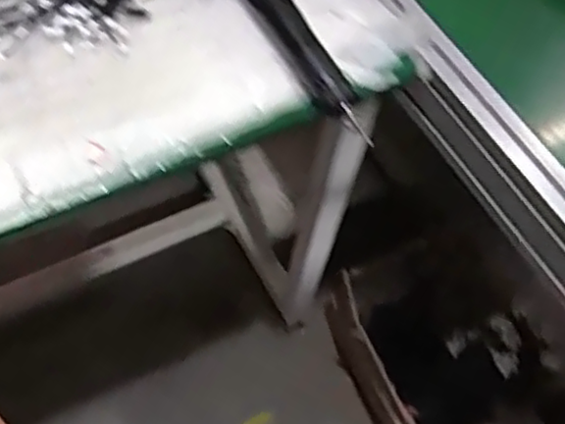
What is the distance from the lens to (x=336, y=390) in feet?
4.446

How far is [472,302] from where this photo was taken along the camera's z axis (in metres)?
1.233

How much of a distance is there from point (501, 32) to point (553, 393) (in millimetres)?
607

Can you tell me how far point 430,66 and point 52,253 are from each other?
88.9 centimetres

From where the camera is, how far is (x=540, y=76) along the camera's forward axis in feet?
3.185

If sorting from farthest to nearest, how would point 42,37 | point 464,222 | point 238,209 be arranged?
1. point 238,209
2. point 464,222
3. point 42,37

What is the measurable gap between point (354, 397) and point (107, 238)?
570 mm

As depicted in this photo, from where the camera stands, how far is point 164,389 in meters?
1.405

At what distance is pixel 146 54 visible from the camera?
67.9 cm

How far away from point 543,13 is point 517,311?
19.97 inches

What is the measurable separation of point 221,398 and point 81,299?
337mm

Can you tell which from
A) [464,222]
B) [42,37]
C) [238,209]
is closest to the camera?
[42,37]

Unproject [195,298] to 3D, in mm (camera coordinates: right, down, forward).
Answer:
(-173, 173, 1387)

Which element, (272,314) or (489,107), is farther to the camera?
(272,314)

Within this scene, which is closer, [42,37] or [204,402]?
[42,37]

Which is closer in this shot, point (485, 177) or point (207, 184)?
point (485, 177)

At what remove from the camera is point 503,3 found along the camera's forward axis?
0.909 m

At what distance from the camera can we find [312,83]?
0.658 meters

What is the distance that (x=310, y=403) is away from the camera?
1.342 meters

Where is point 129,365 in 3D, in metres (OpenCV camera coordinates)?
(-0.297, 0.299, 1.351)

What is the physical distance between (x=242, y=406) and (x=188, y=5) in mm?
872

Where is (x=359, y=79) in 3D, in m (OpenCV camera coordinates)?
(0.076, -0.132, 0.701)

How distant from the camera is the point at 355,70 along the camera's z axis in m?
0.696
